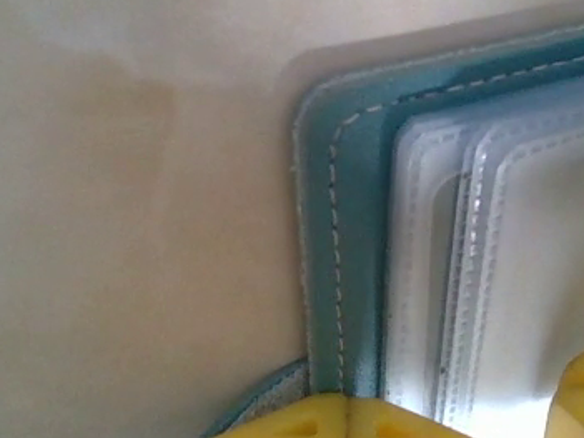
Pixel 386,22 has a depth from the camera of 2.6 inches.
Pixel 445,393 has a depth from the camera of 3.7 inches.
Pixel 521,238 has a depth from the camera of 3.2 inches.
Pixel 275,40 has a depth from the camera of 2.5 inches.
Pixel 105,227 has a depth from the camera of 2.7 inches.
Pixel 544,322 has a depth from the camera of 3.6 inches.
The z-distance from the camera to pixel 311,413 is 3.4 inches.
